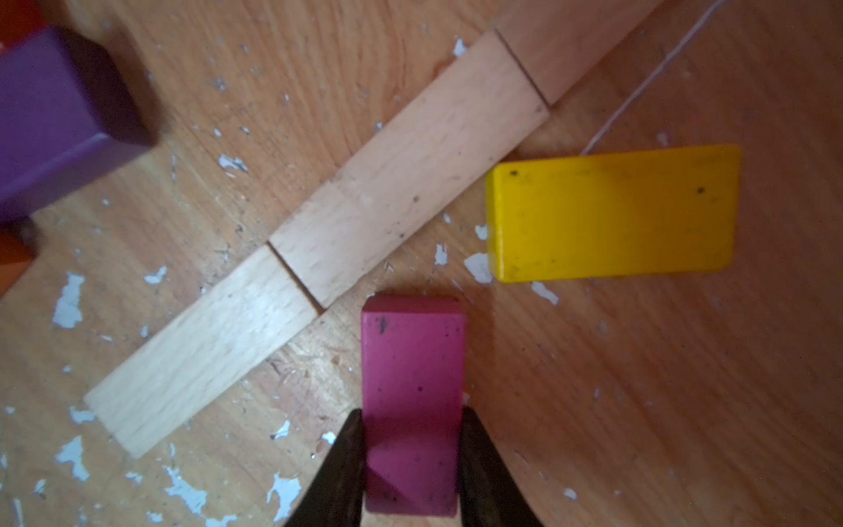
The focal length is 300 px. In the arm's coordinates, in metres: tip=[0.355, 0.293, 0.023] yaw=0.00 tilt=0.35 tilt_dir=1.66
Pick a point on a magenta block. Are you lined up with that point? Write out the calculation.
Magenta block: pixel (413, 365)
Where the gripper would land: (414, 425)
Error right in the image ≈ 0.000 m
Error up in the image ≈ 0.025 m
Image right, in the arm's axes = (cos(yaw), sin(yaw)) = (cos(0.00), sin(0.00)) = (1.000, 0.000)
Image up, in the arm's axes = (-sin(yaw), cos(yaw)) = (0.000, 1.000)
Move = error right · image right + error up · image up = 0.000 · (1.000, 0.000) + 0.025 · (0.000, 1.000) = (0.000, 0.025) m
Target = tip + move = (0.355, 0.293) + (0.000, 0.025) = (0.355, 0.318) m
Length of the move = √(0.000² + 0.025²) = 0.025 m
Lined up (within 0.02 m)? 0.025 ≥ 0.02, so no
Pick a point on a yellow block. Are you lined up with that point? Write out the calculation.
Yellow block: pixel (611, 210)
Where the gripper would land: (414, 425)
Error right in the image ≈ 0.051 m
Error up in the image ≈ 0.064 m
Image right, in the arm's axes = (cos(yaw), sin(yaw)) = (cos(0.00), sin(0.00)) = (1.000, 0.000)
Image up, in the arm's axes = (-sin(yaw), cos(yaw)) = (0.000, 1.000)
Move = error right · image right + error up · image up = 0.051 · (1.000, 0.000) + 0.064 · (0.000, 1.000) = (0.051, 0.064) m
Target = tip + move = (0.355, 0.293) + (0.051, 0.064) = (0.406, 0.357) m
Length of the move = √(0.051² + 0.064²) = 0.082 m
Lined up (within 0.02 m)? 0.082 ≥ 0.02, so no
